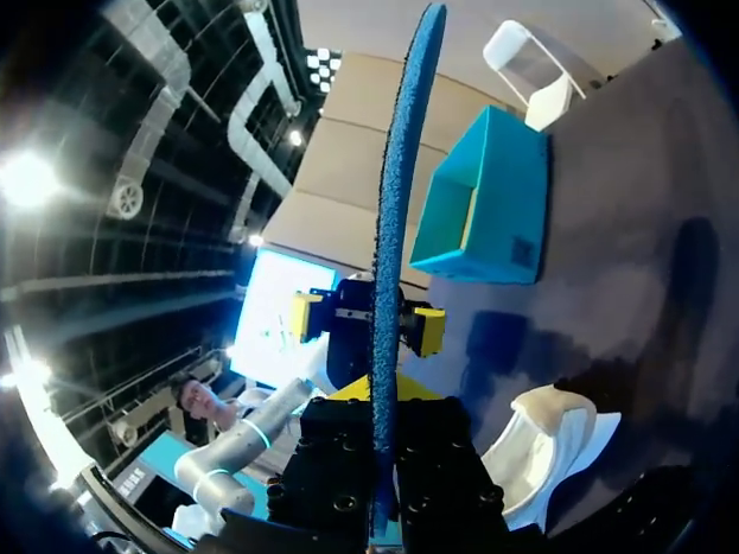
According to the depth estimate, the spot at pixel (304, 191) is 2.2 m from the camera.
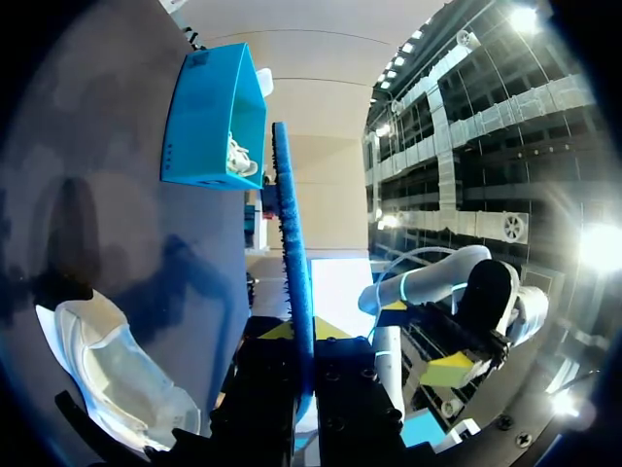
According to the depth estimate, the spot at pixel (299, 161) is 2.5 m from the camera.
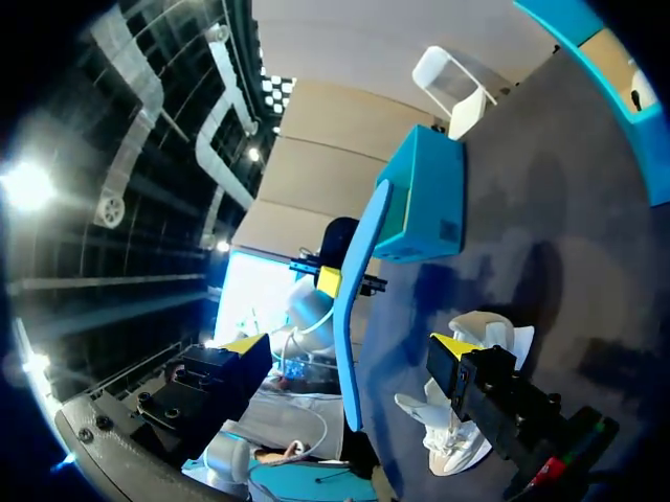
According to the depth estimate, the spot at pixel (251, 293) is 1.8 m from the camera.
